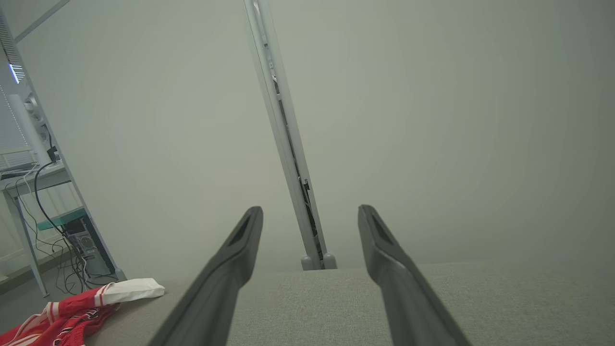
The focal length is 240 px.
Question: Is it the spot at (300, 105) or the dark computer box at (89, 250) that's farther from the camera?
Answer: the dark computer box at (89, 250)

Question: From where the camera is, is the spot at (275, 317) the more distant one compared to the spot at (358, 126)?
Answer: nope

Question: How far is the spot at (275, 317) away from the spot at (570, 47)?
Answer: about 758 millimeters

